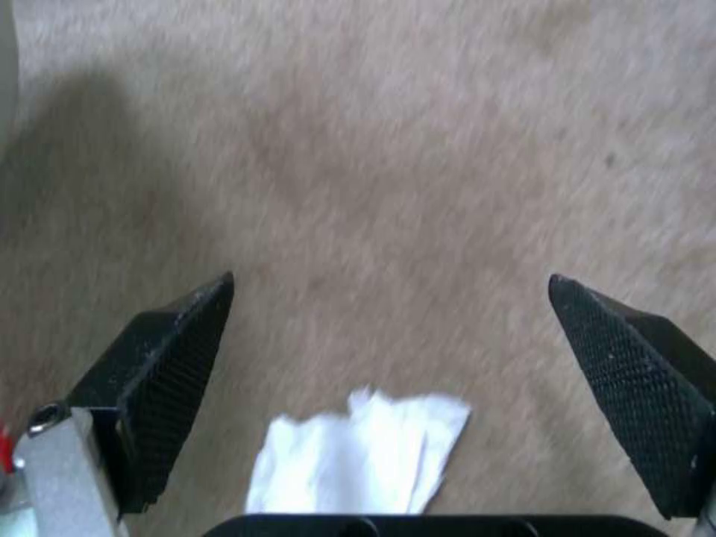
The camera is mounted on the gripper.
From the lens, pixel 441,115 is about 232 mm away.
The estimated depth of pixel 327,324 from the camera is 212 mm.
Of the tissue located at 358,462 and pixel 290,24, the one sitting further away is pixel 290,24.
